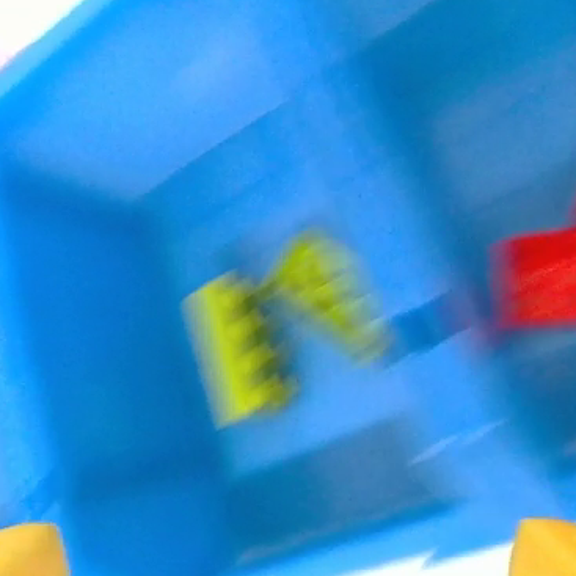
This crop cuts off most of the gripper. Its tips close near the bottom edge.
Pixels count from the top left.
TCP lateral offset to the bin at 96,415: left 77 mm
end effector to the bin at 96,415 axial: 146 mm
